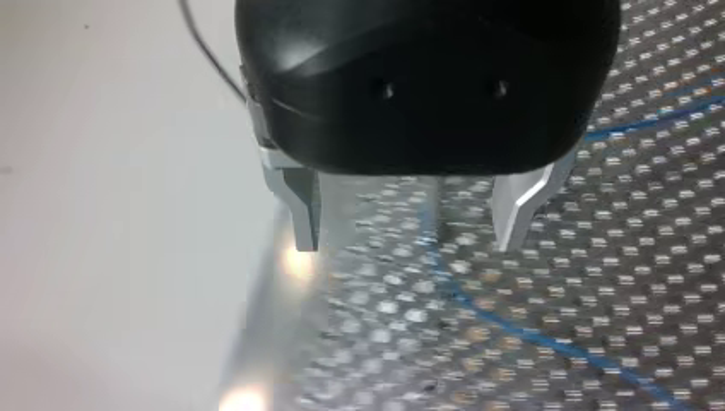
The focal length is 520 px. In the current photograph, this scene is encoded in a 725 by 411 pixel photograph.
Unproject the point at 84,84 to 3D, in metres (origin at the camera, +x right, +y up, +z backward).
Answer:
(-0.230, 0.111, -0.423)

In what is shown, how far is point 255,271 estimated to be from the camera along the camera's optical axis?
36.3 centimetres

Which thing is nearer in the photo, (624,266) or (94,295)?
(624,266)

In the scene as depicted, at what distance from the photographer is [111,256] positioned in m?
0.38

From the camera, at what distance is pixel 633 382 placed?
318mm

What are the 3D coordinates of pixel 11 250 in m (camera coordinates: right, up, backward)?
(-0.266, -0.022, -0.388)

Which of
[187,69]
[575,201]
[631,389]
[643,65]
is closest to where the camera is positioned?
[631,389]

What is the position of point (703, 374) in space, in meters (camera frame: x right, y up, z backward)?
(0.203, -0.092, -0.315)

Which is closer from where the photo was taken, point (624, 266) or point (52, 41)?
point (624, 266)

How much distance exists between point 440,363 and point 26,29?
440 millimetres

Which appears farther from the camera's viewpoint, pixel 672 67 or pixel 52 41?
pixel 52 41

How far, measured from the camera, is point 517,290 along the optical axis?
340mm

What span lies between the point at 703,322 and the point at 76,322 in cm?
41.6

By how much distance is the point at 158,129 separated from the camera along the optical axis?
0.40 m

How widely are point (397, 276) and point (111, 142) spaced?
9.67 inches

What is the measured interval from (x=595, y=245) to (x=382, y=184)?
149 millimetres

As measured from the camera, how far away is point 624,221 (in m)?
0.34

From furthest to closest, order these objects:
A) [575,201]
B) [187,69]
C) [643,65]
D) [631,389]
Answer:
[187,69] → [643,65] → [575,201] → [631,389]

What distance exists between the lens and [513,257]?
0.34 meters

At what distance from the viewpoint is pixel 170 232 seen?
14.89 inches

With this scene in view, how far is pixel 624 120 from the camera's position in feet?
1.20

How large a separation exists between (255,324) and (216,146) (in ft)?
0.46

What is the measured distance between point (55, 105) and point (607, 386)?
45.5 cm
